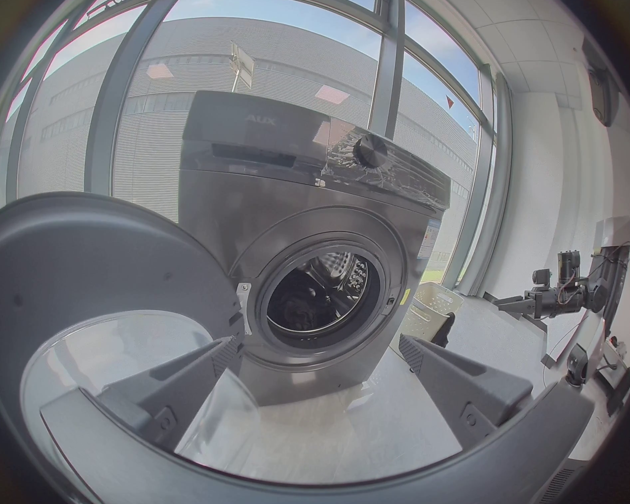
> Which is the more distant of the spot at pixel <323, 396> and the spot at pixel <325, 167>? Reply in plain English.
The more distant is the spot at pixel <323, 396>.
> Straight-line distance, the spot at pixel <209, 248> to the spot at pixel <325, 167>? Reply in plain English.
About 22.5 cm.
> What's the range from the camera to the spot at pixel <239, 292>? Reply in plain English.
I'd estimate 30.1 cm.
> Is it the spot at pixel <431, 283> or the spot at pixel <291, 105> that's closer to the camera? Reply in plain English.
Should be the spot at pixel <291, 105>.
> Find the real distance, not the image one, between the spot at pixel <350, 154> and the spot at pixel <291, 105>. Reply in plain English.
About 12.2 cm.
